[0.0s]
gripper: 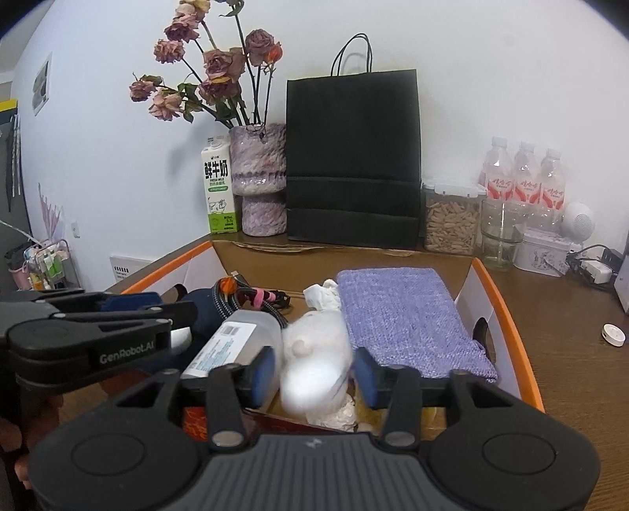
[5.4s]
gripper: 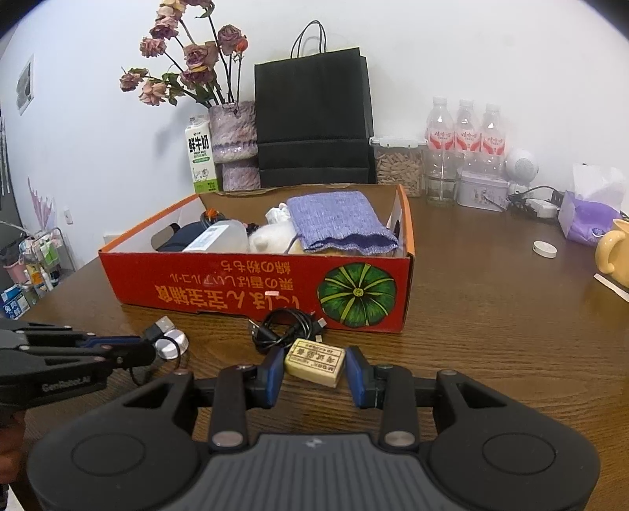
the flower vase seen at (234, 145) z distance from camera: 625 millimetres
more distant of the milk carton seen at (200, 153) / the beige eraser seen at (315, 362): the milk carton
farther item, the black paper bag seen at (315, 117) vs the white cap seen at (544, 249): the black paper bag
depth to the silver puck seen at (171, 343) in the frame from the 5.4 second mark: 221 millimetres
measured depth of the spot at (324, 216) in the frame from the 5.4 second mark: 290 millimetres
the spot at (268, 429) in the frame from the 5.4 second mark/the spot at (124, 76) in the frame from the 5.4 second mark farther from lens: the spot at (124, 76) in the frame from the 5.4 second mark
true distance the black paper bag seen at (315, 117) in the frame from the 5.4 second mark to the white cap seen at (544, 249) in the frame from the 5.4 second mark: 503 millimetres
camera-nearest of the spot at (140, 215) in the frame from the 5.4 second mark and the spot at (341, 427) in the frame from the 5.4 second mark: the spot at (341, 427) in the frame from the 5.4 second mark
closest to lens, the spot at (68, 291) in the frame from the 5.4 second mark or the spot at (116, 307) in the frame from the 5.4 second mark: the spot at (116, 307) in the frame from the 5.4 second mark
